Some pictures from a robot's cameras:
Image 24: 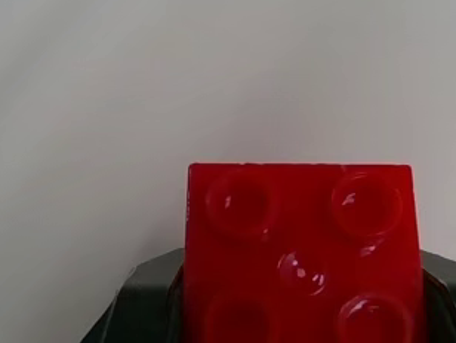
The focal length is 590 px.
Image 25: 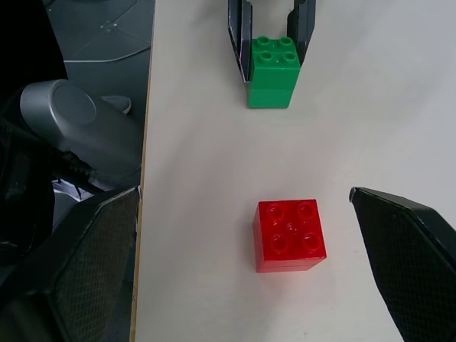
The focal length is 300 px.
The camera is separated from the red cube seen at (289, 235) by 14.5 cm.
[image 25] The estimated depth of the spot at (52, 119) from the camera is 34.8 cm.
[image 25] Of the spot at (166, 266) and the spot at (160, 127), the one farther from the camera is the spot at (160, 127).
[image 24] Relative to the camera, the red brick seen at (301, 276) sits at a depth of 7.6 cm.
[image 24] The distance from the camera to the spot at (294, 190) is 8.0 cm.
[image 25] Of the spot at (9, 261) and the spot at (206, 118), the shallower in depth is the spot at (206, 118).
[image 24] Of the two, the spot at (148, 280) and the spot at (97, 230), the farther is the spot at (97, 230).
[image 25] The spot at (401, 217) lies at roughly 7.4 cm from the camera.
